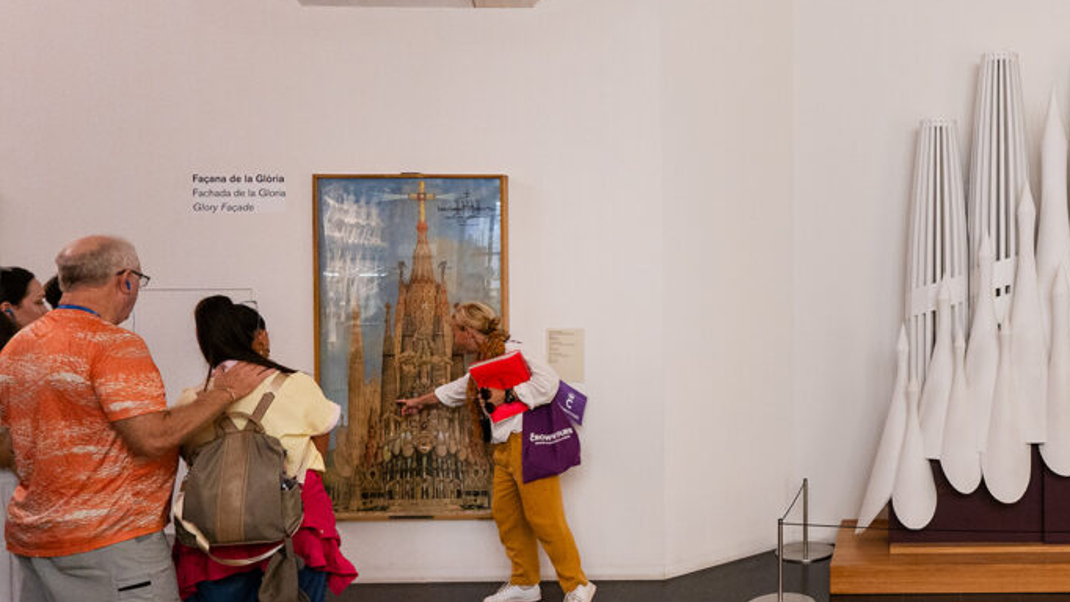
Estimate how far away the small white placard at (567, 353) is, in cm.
600.0
